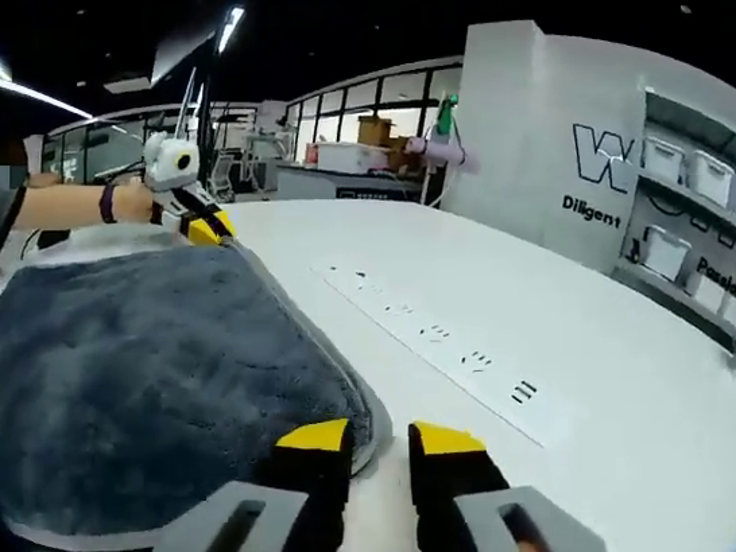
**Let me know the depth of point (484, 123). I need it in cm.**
214

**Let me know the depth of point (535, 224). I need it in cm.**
206

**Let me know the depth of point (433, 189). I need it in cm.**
254

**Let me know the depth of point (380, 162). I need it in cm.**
239

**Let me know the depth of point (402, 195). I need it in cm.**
242

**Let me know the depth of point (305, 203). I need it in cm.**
70

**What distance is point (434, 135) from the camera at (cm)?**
208

